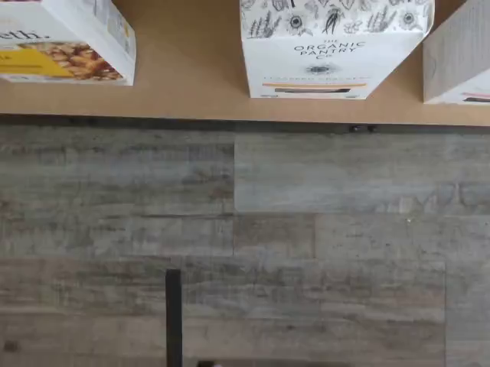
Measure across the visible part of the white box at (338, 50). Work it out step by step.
Physical span ~ 12.1 cm
Edges: (243, 50), (413, 50)
Span in pixels = 413 - 243 = 170 px
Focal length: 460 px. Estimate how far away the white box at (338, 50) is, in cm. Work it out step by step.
Depth = focal length * physical span / span in pixels = 460 * 12.1 / 170 = 32.7 cm
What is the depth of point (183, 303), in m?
0.551
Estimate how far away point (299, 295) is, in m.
0.546
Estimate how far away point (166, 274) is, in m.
0.553
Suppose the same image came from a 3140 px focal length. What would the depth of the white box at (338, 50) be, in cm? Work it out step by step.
Depth = focal length * physical span / span in pixels = 3140 * 12.1 / 170 = 223.5 cm
